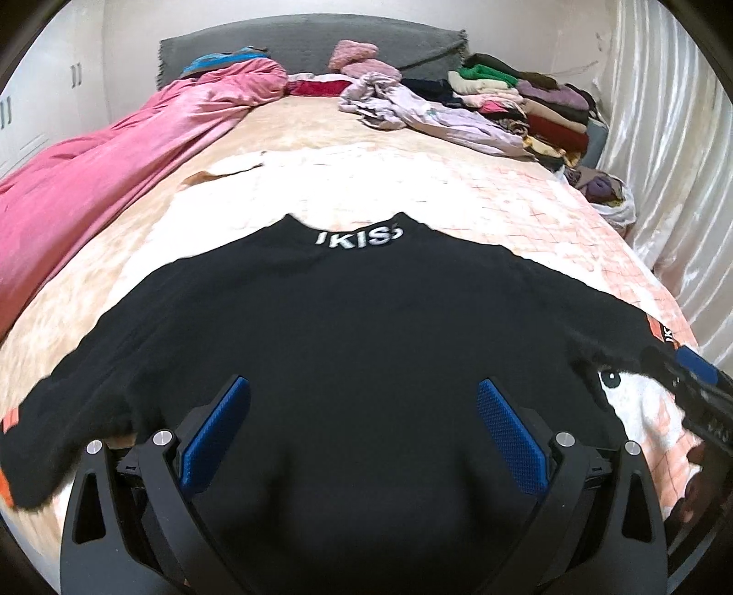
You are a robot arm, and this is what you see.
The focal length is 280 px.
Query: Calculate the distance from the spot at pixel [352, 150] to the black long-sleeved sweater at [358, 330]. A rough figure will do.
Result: approximately 0.45 m
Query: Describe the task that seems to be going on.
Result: Folding clothes
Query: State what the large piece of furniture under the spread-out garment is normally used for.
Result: It is normally used for sleeping or resting on.
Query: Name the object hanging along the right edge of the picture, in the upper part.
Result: It is a pale, shiny curtain.
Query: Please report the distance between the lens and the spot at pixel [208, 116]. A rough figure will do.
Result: approximately 0.57 m
